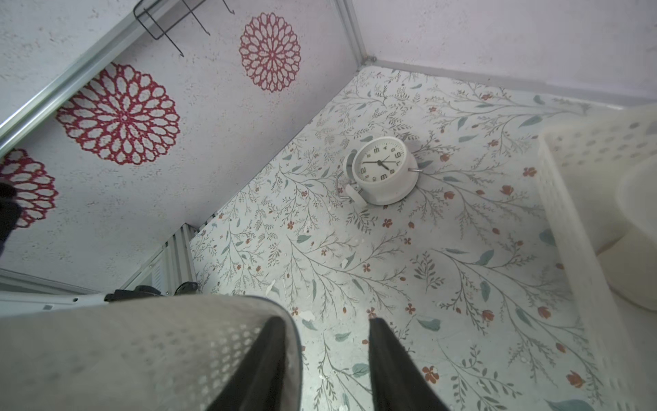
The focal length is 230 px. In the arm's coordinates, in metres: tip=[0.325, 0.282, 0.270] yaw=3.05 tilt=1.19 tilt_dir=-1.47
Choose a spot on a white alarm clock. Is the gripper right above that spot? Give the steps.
White alarm clock: at (382, 167)
Where the gripper would land: (414, 378)
Offset right in the image ≈ 0.014 m, ignoring height (the point only appears left of the landing spot because of the viewpoint)
Offset up in the image ≈ 0.281 m
Image right, in the arm's axes = (cos(yaw), sin(yaw)) = (cos(3.05), sin(3.05)) = (-0.996, 0.091)
Image up, in the arm's axes = (-sin(yaw), cos(yaw)) = (-0.091, -0.996)
Move = offset right × image right + offset up × image up = 0.014 × (-0.996, 0.091) + 0.281 × (-0.091, -0.996) = (-0.040, -0.279) m
New position = tip + move = (0.325, 0.282) + (-0.040, -0.279) = (0.285, 0.003) m
Distance to move = √((-0.040)² + (-0.279)²) = 0.282 m
Lined up (within 0.02 m)? 0.282 ≥ 0.02, so no
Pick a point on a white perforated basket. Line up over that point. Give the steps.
White perforated basket: at (589, 150)
Where the gripper would land: (414, 378)
Offset right in the image ≈ 0.258 m
Offset up in the image ≈ 0.201 m
Image right, in the arm's axes = (cos(yaw), sin(yaw)) = (cos(3.05), sin(3.05)) = (-0.996, 0.091)
Image up, in the arm's axes = (-sin(yaw), cos(yaw)) = (-0.091, -0.996)
Move = offset right × image right + offset up × image up = 0.258 × (-0.996, 0.091) + 0.201 × (-0.091, -0.996) = (-0.275, -0.177) m
New position = tip + move = (0.325, 0.282) + (-0.275, -0.177) = (0.050, 0.105) m
Distance to move = √((-0.275)² + (-0.177)²) = 0.327 m
Lined up already (within 0.02 m)? 0.327 ≥ 0.02, so no
